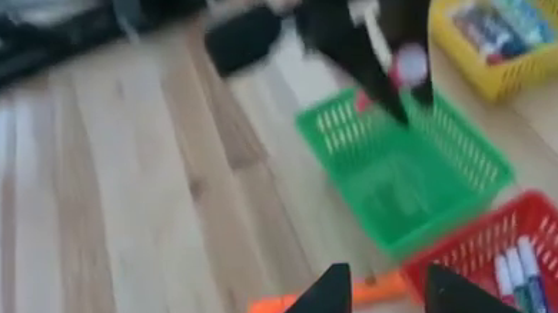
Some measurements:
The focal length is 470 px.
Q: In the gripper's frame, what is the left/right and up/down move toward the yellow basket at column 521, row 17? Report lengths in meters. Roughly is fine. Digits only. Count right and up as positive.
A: +0.16, +0.06
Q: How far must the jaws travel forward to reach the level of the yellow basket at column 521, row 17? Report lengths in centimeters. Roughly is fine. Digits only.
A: 38
